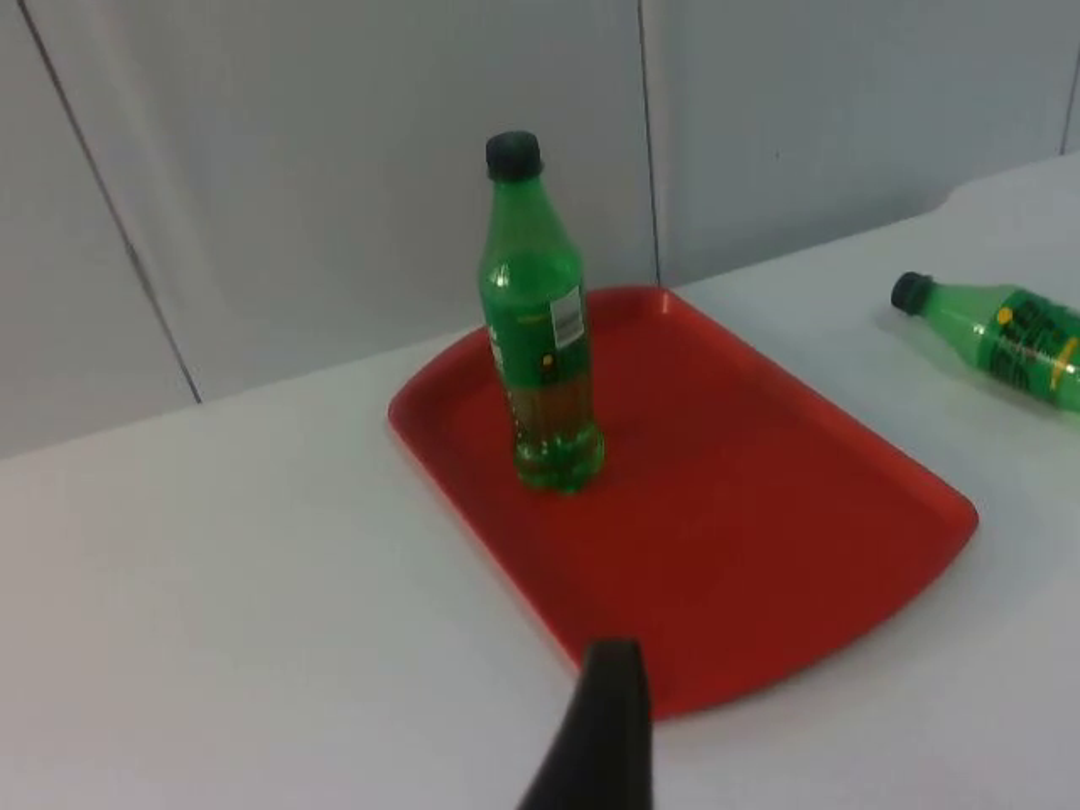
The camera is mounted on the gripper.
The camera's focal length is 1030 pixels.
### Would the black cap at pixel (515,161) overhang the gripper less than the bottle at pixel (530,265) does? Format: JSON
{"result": "yes"}

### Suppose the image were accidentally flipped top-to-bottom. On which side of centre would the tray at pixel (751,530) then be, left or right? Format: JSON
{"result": "right"}

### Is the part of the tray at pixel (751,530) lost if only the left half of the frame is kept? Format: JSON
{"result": "yes"}

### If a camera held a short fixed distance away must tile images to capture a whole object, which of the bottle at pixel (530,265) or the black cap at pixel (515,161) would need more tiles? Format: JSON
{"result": "the bottle"}

